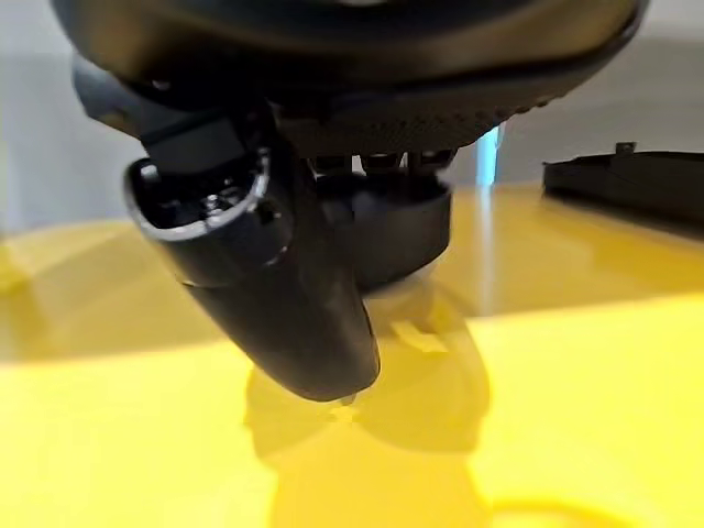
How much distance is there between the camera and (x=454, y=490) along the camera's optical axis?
84mm

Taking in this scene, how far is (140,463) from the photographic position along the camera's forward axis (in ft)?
0.321

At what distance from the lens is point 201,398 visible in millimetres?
122

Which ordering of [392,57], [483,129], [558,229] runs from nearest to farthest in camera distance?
[392,57] → [483,129] → [558,229]

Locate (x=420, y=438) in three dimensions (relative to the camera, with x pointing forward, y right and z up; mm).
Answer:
(99, 21, -49)

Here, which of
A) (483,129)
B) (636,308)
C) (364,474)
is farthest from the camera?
(636,308)

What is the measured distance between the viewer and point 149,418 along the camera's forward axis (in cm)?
11.4

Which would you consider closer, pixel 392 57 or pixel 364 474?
pixel 392 57

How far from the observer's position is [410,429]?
10.2 cm

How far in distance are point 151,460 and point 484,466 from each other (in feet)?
0.313

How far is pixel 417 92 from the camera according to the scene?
53 mm

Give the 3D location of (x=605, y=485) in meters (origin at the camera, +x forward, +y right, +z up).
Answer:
(0.082, 0.063, -0.052)

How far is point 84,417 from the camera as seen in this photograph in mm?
118

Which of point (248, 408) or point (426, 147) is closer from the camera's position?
point (426, 147)

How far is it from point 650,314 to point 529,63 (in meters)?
0.154

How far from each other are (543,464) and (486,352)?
0.049 meters

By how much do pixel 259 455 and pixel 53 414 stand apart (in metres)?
0.084

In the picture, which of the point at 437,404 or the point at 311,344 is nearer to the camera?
the point at 311,344

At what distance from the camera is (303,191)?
0.061m

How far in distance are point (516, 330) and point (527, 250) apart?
109mm

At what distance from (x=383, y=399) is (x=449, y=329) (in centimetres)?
5.2

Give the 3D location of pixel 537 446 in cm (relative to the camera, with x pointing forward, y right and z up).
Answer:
(9.4, 5.3, -4.8)

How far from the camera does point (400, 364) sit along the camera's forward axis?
0.428ft
